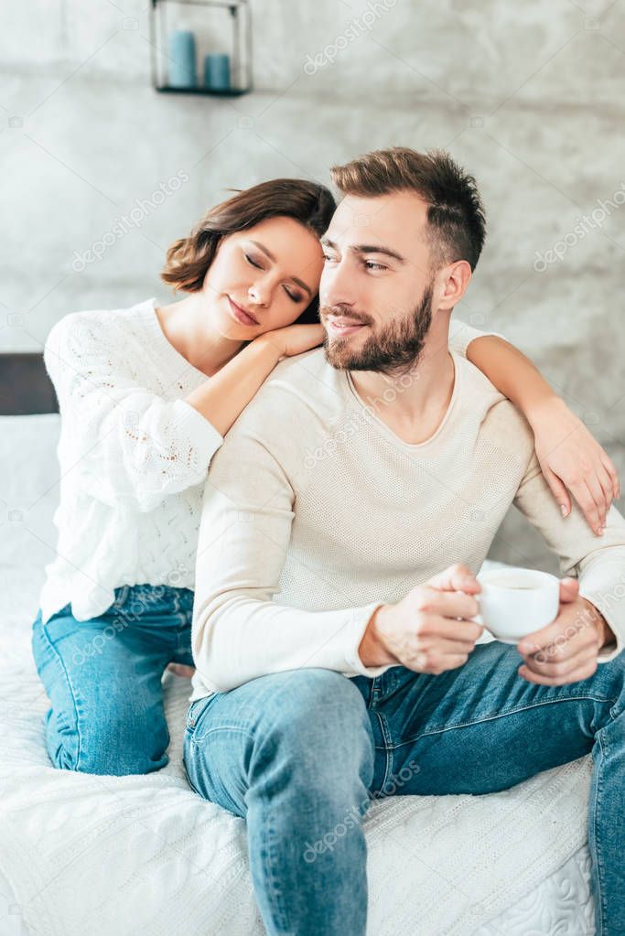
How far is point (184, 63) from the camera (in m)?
2.426
